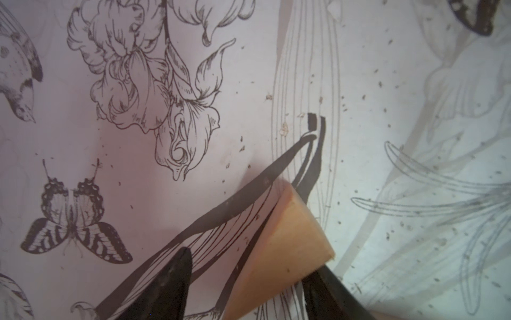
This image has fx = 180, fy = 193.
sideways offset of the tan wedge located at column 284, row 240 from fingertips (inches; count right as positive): +0.6
